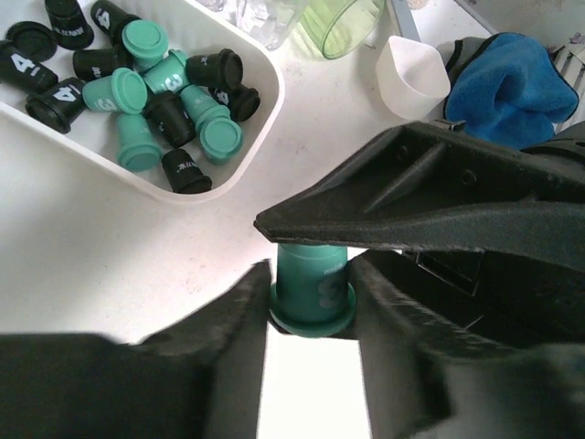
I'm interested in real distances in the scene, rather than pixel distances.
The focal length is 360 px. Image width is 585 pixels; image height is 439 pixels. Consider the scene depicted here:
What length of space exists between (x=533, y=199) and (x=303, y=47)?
350 mm

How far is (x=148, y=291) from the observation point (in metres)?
0.297

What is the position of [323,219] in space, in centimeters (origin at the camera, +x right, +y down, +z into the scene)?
(1.0, -0.1, 12.2)

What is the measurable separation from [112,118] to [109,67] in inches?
1.66

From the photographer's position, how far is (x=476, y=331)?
143 millimetres

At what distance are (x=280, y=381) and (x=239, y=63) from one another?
284 millimetres

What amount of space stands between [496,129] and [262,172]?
0.301m

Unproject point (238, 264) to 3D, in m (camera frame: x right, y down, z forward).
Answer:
(-0.050, 0.039, 0.324)

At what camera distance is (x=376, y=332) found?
0.337 ft

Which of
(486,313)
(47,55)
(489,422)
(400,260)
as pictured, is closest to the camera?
(489,422)

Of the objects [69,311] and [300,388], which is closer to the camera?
[69,311]

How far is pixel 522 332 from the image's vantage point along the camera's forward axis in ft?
0.471

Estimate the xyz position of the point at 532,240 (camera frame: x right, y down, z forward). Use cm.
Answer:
(7.1, 0.6, 10.6)

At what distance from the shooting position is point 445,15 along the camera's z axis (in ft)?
1.600

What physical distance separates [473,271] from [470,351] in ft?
0.324

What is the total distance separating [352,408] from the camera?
1.076 ft

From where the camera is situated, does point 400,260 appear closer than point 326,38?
Yes

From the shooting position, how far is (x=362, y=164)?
147 millimetres

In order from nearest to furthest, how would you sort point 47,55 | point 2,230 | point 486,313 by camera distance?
point 486,313, point 2,230, point 47,55

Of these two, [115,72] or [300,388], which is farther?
[300,388]

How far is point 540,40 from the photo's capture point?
55.3cm

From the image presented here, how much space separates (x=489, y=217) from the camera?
0.106 m

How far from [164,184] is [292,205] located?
0.217 m
